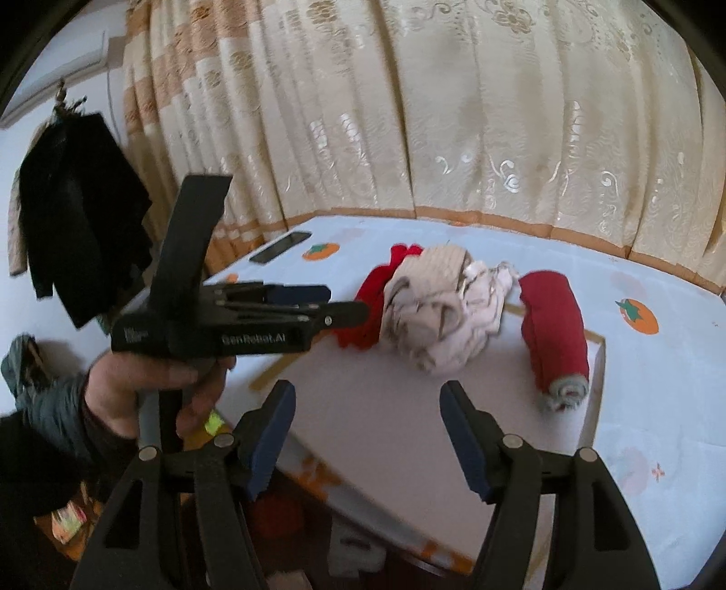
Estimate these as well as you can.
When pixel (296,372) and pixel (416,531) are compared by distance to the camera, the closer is pixel (416,531).
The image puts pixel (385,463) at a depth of 8.4 inches.
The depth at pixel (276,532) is 10.5 inches.
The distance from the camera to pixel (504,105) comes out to 14.0 inches.
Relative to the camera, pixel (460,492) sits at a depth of 7.0 inches.
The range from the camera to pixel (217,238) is 44.3 inches.
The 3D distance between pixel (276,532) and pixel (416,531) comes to 9.0 inches.
